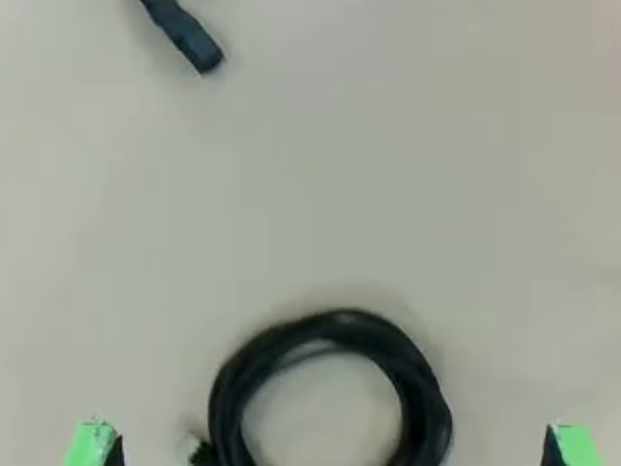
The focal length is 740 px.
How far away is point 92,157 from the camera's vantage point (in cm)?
38.4

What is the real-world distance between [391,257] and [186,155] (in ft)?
0.402

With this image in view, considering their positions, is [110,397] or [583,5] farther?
[583,5]

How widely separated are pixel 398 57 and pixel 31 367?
26.3cm

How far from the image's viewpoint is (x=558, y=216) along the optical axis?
404mm

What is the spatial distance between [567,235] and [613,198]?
0.038 metres

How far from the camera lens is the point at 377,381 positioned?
39.2 centimetres

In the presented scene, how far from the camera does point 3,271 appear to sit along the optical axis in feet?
1.241

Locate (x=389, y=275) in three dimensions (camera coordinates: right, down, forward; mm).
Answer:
(43, 23, 395)

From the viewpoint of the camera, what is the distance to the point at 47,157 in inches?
15.05

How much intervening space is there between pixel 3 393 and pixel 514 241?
29.6cm

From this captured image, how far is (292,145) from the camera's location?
393 millimetres

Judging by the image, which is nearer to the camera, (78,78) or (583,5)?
(78,78)

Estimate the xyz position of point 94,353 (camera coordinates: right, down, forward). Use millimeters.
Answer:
(-116, 64, 381)

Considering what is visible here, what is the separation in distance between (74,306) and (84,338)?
0.060 feet

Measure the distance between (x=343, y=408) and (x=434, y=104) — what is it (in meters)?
0.173

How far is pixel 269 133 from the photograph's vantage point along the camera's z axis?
1.286 feet

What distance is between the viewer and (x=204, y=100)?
0.390m

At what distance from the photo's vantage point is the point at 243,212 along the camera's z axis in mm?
390

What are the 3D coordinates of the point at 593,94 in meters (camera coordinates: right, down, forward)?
(0.166, -0.082, 0.408)

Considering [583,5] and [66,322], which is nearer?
[66,322]
